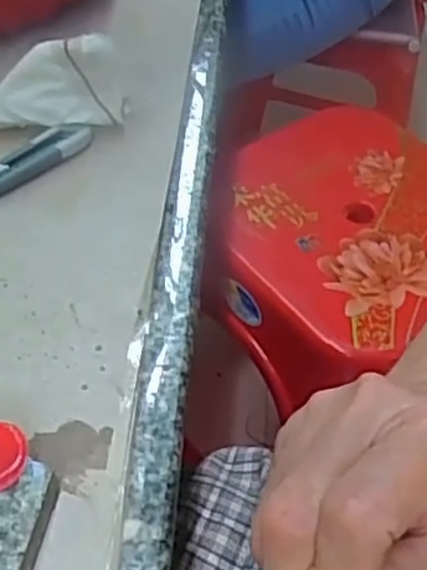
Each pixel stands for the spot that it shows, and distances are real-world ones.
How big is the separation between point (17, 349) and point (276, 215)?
17.94 inches

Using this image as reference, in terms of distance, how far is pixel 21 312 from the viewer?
1.127 ft

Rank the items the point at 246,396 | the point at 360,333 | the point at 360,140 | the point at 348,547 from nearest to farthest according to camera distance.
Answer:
the point at 348,547 → the point at 360,333 → the point at 360,140 → the point at 246,396

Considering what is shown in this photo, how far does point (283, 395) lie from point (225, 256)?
0.145 m

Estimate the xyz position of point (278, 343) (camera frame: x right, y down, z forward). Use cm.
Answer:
(6.1, 5.4, 70.5)

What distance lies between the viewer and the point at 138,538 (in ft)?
0.924

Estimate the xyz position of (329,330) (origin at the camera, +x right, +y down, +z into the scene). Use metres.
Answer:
(0.101, 0.040, 0.658)

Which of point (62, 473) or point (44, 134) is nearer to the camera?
point (62, 473)

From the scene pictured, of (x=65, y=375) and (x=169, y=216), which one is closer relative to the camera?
(x=65, y=375)

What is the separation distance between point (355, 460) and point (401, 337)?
0.463 meters

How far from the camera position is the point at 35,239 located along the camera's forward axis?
1.235 ft

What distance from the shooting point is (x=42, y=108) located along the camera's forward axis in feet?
1.334

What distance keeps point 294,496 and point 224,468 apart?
259mm

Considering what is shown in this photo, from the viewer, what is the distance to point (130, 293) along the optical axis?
14.01 inches

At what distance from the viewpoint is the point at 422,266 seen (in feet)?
2.356

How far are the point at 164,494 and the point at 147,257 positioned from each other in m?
0.125

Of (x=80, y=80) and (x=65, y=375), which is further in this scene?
(x=80, y=80)

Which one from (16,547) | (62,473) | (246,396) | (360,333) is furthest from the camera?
(246,396)

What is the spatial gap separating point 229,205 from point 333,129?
17.8cm

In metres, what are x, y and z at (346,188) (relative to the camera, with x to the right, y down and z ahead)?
(0.141, -0.102, 0.790)

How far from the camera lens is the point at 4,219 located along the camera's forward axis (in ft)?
1.242

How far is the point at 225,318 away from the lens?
30.45 inches

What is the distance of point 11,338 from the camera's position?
1.084ft
